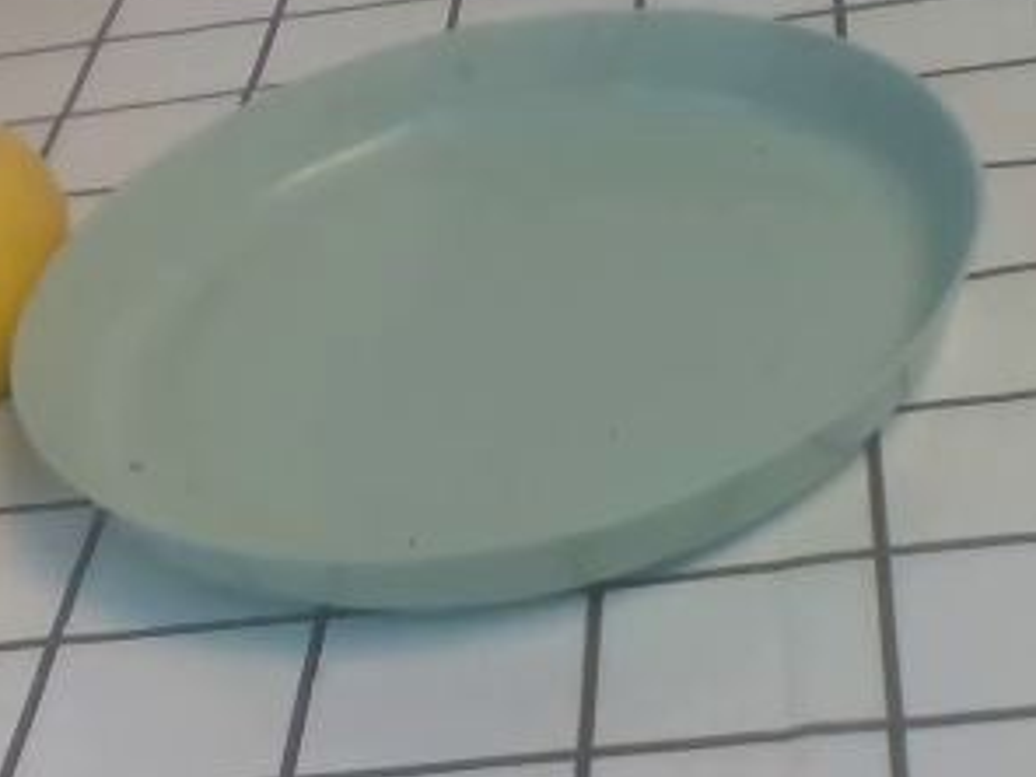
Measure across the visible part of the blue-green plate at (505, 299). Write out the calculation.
Real size ~ 18.9 cm
Edges: (30, 436), (979, 190)
Apparent size = sqrt((979 - 30)**2 + (436 - 190)**2) = 980 px
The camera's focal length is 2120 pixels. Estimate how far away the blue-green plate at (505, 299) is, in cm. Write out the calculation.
Depth = focal length * real size / apparent size = 2120 * 18.9 / 980 = 40.9 cm
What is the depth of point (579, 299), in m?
0.44
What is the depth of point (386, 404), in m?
0.42
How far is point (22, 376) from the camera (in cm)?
41.6
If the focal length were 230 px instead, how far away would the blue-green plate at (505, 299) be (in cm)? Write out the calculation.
Depth = focal length * real size / apparent size = 230 * 18.9 / 980 = 4.4 cm
